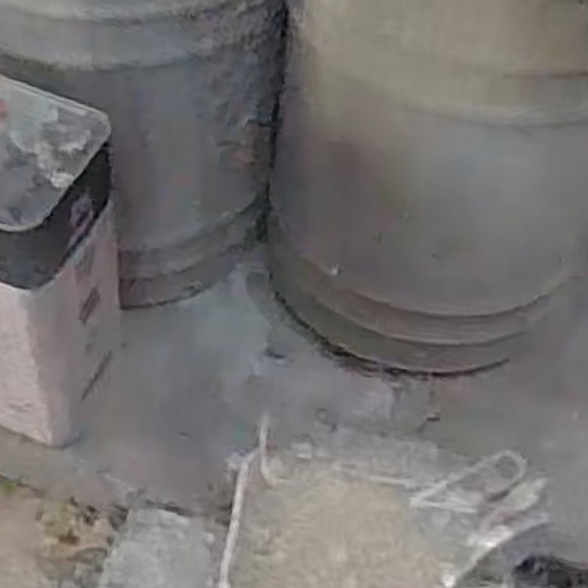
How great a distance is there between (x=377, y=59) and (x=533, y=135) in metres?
0.104

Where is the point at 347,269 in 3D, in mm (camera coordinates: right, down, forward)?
(39, -18, 686)

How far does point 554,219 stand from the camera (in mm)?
596

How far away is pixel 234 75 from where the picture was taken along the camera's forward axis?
2.071ft

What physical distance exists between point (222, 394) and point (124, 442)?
85 mm

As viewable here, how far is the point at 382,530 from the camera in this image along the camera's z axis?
53.2 cm

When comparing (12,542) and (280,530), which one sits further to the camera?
(12,542)

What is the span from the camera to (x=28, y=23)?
1.883 ft

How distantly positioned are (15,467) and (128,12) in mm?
359

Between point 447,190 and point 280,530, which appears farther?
point 447,190

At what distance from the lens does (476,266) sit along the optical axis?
0.637m

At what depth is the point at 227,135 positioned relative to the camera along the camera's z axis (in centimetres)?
66.5

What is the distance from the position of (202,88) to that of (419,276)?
0.667 ft

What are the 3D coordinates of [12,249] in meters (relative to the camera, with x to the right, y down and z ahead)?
(-0.159, -0.025, 0.510)

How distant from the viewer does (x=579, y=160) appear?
1.866 ft

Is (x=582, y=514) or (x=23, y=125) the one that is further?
(x=582, y=514)

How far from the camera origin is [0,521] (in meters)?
0.717

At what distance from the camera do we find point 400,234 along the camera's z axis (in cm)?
64.3

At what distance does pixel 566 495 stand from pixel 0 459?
0.419 meters

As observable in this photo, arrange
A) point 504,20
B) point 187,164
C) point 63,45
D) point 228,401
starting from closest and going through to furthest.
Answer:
point 504,20 < point 63,45 < point 187,164 < point 228,401

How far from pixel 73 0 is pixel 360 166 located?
21.4 cm

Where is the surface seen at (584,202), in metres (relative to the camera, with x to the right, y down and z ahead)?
(0.187, -0.060, 0.601)

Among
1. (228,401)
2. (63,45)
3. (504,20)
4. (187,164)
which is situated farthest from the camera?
(228,401)
